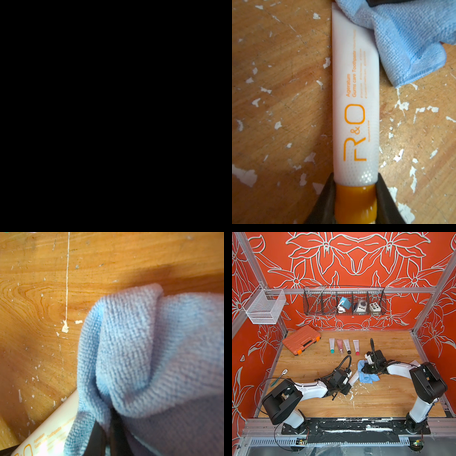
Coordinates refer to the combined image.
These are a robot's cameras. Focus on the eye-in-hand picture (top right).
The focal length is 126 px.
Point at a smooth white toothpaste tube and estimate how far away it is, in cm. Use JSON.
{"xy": [355, 97], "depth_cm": 8.7}
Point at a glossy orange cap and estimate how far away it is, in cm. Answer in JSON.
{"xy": [355, 202], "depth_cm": 7.3}
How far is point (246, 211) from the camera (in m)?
0.081
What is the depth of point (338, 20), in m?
0.105
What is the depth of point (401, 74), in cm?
10.2
